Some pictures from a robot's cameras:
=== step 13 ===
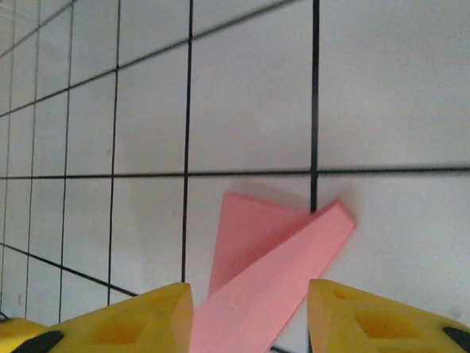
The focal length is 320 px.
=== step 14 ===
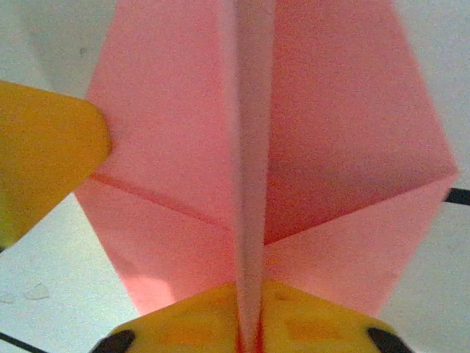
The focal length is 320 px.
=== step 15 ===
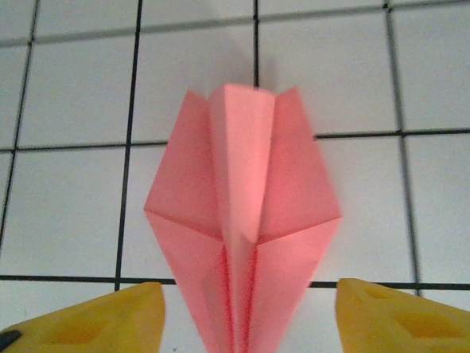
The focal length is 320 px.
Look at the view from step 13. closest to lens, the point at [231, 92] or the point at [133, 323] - the point at [133, 323]
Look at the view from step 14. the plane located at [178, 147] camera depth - 0.099 m
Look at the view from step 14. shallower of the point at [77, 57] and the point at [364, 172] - the point at [364, 172]
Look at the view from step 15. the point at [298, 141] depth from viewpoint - 0.220 m
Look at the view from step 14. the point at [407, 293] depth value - 0.086 m
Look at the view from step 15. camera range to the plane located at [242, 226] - 0.191 m
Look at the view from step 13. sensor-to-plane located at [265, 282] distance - 0.180 m
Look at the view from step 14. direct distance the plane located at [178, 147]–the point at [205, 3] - 0.043 m
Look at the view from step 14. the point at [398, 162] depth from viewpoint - 0.082 m
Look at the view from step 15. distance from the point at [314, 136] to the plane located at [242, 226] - 0.084 m
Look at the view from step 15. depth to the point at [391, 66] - 0.225 m
